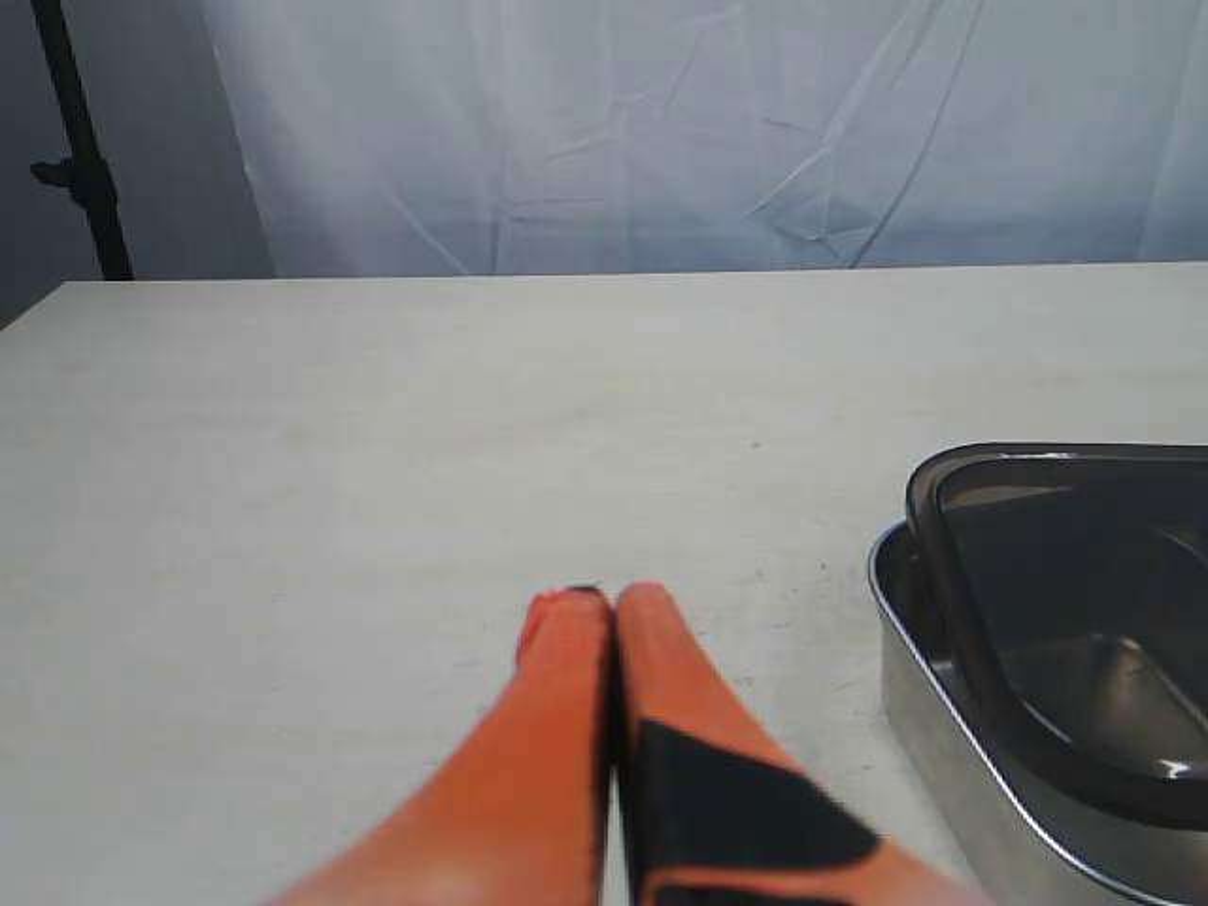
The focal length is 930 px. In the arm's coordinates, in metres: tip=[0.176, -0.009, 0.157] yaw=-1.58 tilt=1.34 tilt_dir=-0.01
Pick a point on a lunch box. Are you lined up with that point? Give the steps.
Lunch box: at (946, 755)
Where the gripper would land if it went straight down: below the image
Error right in the image ≈ 0.103 m
Error up in the image ≈ 0.094 m
Image right, in the arm's axes = (cos(yaw), sin(yaw)) = (cos(-1.58), sin(-1.58)) = (-0.009, -1.000)
Image up, in the arm's axes = (-sin(yaw), cos(yaw)) = (1.000, -0.009)
Move = error right × image right + error up × image up = 0.103 × (-0.009, -1.000) + 0.094 × (1.000, -0.009) = (0.093, -0.104) m
Goal = tip + move = (0.176, -0.009) + (0.093, -0.104) = (0.269, -0.113) m
Distance to move = √(0.093² + (-0.104)²) = 0.140 m
Lined up (within 0.02 m)? 0.140 ≥ 0.02, so no
